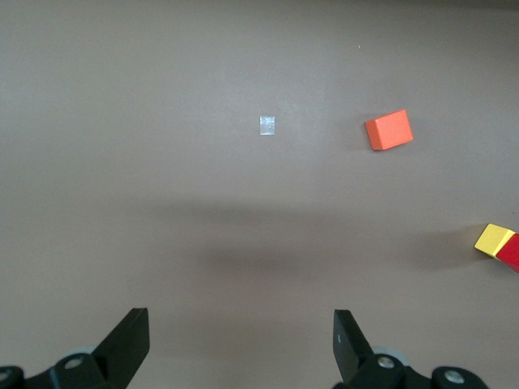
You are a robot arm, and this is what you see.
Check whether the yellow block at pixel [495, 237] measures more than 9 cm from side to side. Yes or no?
No
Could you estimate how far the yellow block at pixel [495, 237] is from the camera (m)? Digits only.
0.525
